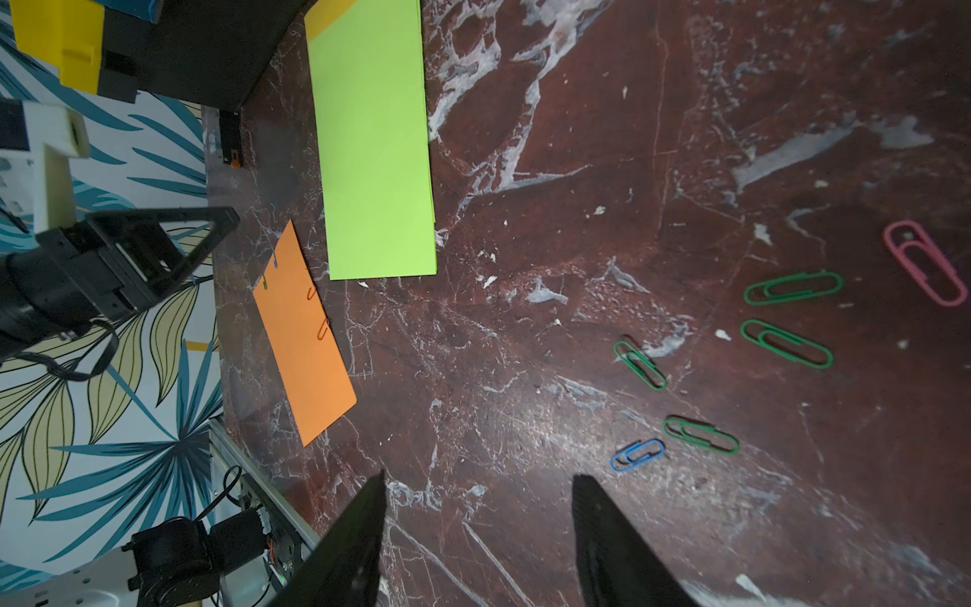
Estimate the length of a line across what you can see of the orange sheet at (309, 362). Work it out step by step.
True size ≈ 20.6 cm
Endpoints: (273, 255), (330, 424)
Size in pixels = √((330 − 273)² + (424 − 255)²) = 178 px
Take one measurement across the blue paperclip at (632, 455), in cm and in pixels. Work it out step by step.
True size ≈ 2.9 cm
Endpoints: (611, 465), (662, 442)
Size in pixels = √((662 − 611)² + (465 − 442)²) = 56 px
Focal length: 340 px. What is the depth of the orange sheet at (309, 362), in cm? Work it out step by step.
Distance = focal length × true size ÷ size in pixels = 340 × 20.6 ÷ 178 = 39.3 cm
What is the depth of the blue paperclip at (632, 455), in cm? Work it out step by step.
Distance = focal length × true size ÷ size in pixels = 340 × 2.9 ÷ 56 = 17.6 cm
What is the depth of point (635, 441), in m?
0.171
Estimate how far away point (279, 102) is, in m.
0.383
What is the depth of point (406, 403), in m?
0.286
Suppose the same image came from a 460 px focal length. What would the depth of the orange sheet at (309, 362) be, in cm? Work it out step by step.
Distance = focal length × true size ÷ size in pixels = 460 × 20.6 ÷ 178 = 53.2 cm
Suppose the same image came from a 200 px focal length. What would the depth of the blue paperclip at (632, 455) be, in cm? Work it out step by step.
Distance = focal length × true size ÷ size in pixels = 200 × 2.9 ÷ 56 = 10.4 cm
